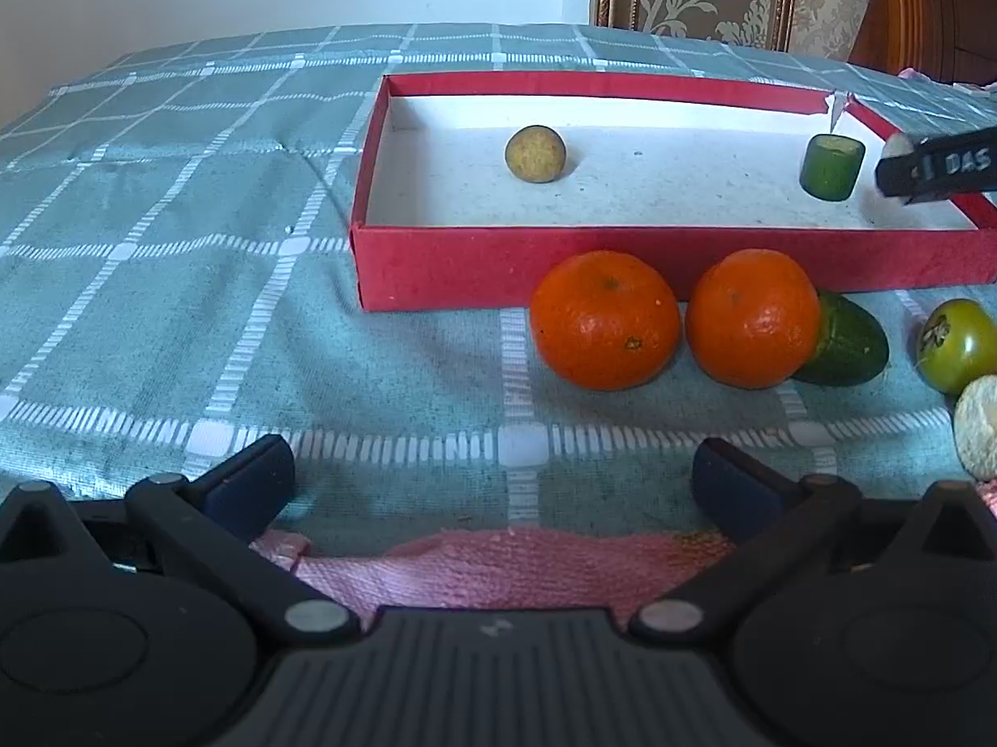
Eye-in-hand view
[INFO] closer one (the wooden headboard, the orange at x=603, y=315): The orange.
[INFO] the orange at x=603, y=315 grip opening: 43 mm.
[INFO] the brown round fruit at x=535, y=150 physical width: 28 mm.
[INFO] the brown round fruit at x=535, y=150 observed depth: 273 mm.
